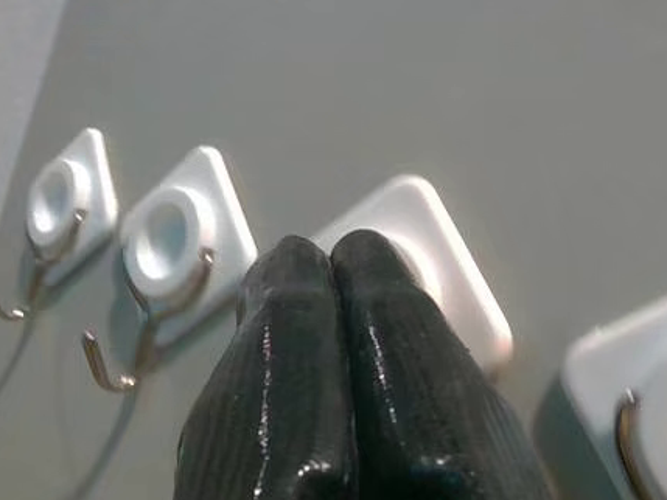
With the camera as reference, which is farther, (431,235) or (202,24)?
(202,24)

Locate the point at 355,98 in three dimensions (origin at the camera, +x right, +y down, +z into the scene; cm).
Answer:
(0.5, -3.3, 13.8)

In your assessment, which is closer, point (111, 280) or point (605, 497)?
point (605, 497)

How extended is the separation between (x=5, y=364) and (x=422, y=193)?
0.158 metres

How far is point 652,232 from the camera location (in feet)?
0.324

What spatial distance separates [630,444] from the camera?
0.306 ft

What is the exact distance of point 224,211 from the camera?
0.503ft

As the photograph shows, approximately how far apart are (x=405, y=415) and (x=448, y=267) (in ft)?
0.188

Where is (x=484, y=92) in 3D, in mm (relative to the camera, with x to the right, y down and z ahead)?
(28, -30, 120)

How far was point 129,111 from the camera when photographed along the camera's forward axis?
0.189 meters

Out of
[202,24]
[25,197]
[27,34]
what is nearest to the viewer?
[202,24]

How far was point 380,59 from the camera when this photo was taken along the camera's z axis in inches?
5.40

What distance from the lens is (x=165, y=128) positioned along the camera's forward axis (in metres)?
0.176

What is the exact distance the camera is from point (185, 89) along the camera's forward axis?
0.572ft

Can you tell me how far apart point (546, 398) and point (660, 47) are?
0.060m

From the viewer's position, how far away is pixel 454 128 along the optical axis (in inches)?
4.78

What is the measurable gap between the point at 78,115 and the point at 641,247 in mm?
177

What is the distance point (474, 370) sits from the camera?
0.071m

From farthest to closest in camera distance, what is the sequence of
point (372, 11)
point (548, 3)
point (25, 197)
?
point (25, 197) > point (372, 11) > point (548, 3)

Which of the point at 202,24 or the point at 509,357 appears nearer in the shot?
the point at 509,357

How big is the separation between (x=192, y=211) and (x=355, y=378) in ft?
0.319

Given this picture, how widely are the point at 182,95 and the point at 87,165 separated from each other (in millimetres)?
43

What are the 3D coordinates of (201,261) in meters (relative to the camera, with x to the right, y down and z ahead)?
(-0.032, 0.003, 0.151)
